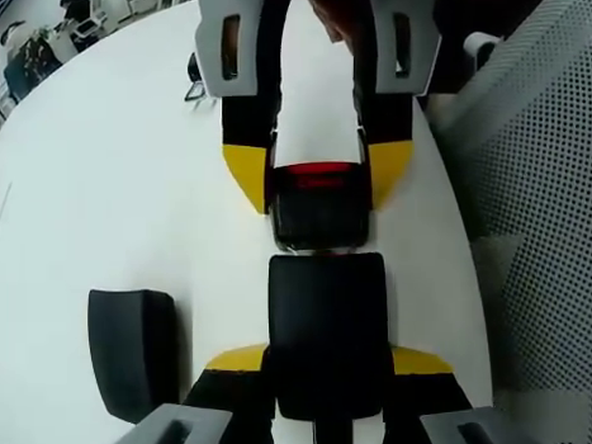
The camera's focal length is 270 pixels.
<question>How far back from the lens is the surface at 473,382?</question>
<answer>10.3 cm</answer>
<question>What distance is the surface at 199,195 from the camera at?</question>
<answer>16.7 cm</answer>
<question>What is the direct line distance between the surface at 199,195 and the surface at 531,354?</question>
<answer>23.6 cm</answer>
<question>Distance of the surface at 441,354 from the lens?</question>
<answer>11.3 cm</answer>
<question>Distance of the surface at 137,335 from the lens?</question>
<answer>10.3 cm</answer>
